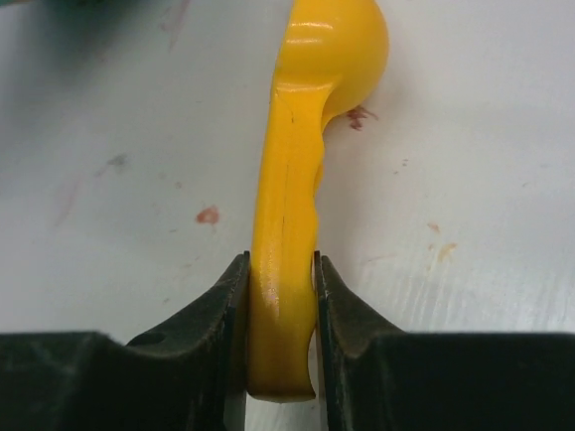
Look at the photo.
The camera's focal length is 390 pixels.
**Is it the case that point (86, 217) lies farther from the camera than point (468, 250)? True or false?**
true

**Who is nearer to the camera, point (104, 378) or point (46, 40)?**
point (104, 378)

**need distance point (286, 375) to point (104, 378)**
0.082 meters

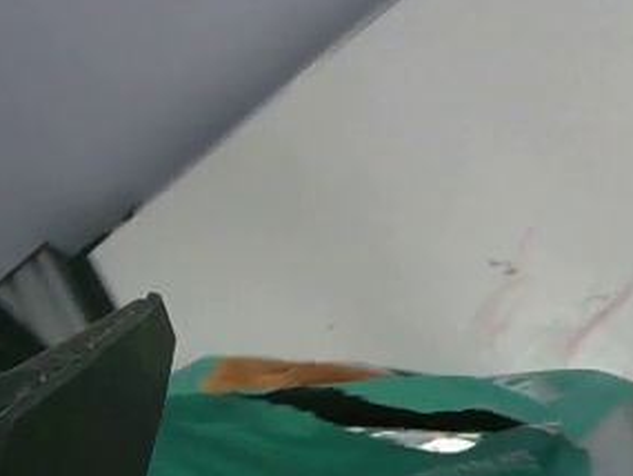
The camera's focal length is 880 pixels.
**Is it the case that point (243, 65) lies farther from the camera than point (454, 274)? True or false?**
true

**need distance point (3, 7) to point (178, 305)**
0.289 meters

